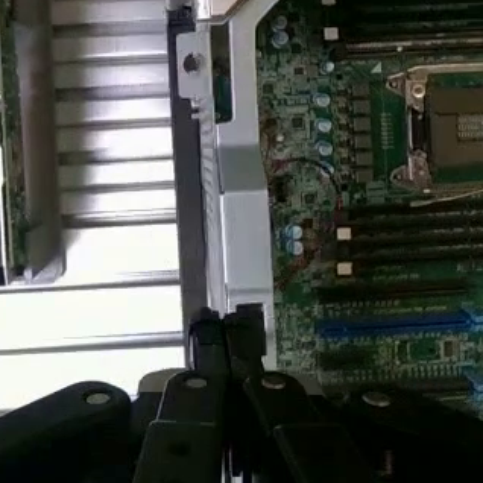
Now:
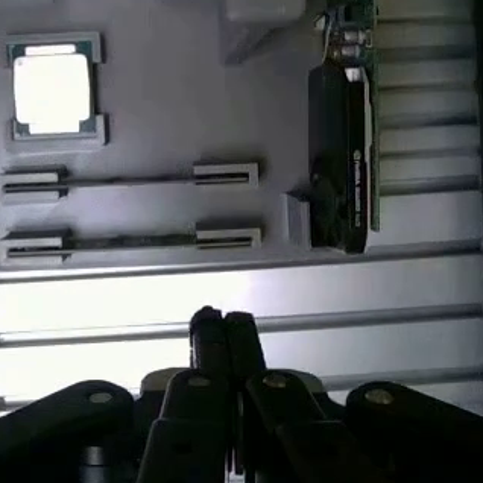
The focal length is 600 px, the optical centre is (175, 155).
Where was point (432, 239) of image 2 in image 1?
[142, 268]
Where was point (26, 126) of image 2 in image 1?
out of view
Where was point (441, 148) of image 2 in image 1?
[149, 181]
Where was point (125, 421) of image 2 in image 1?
on the gripper
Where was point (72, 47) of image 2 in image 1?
out of view
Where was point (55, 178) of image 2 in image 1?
out of view
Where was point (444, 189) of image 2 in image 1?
[154, 220]
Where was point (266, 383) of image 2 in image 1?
on the gripper
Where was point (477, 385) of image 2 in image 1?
hidden
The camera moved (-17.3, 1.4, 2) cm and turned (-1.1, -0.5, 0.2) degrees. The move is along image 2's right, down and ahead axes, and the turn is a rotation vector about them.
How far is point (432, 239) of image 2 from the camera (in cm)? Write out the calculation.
In image 1: (142, 268)
Lens distortion: small
With the camera's turn undone = (142, 268) rotated by (1.1, 0.5, -0.2) degrees = (148, 256)
Disparity in x = 148 - 432 = -284 px
Pixels from centre = 148 - 175 = -27 px
Depth = (focal length · move right - pixels from centre · move ahead) / disparity = (600 · (-17.3) - (-27) · 2) / (-284) = (-10380 - (-54)) / (-284) = -10326 / (-284) = 36.4 cm
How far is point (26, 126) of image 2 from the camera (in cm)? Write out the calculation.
In image 1: out of view, so can't triangulate
Depth ≈ 33.8 cm
